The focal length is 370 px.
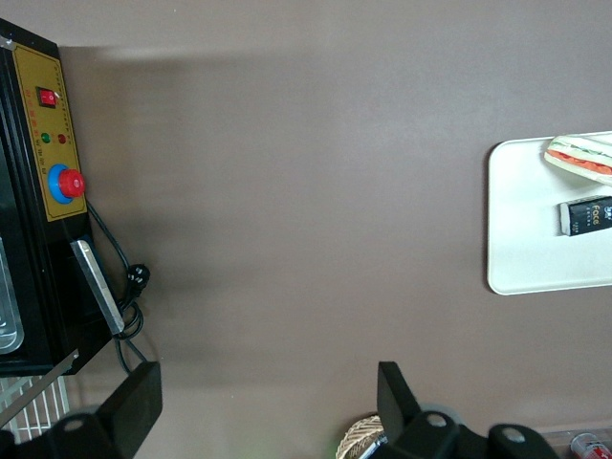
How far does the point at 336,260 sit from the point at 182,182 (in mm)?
280

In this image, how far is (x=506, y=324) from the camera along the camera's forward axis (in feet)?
2.131

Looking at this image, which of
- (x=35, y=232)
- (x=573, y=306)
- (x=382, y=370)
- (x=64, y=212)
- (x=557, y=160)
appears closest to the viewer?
(x=382, y=370)

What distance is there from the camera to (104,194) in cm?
58.8

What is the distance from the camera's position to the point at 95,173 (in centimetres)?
58.0

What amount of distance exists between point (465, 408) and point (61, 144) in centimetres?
80.1

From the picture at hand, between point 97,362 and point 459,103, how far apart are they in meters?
0.754

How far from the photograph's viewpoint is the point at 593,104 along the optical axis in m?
0.576

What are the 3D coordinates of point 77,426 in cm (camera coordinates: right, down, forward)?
(-5.7, 4.8, 9.2)

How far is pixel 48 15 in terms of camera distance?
1.764 feet

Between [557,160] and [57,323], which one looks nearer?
[57,323]

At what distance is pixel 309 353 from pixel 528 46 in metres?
0.604

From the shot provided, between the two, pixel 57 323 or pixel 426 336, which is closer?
pixel 57 323

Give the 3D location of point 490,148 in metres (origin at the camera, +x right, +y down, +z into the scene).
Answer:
(0.289, -0.137, 0.588)

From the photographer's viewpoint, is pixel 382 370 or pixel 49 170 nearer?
pixel 382 370

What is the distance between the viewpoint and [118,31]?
545 millimetres

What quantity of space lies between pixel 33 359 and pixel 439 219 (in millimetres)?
618

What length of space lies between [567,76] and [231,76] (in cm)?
51.6

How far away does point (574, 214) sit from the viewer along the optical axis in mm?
574

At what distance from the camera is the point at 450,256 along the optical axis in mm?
624

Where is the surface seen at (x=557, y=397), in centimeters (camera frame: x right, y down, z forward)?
(45.8, 30.0, 68.0)

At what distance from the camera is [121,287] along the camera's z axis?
2.030 feet

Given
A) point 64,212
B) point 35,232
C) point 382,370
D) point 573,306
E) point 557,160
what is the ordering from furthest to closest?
point 573,306, point 557,160, point 64,212, point 35,232, point 382,370
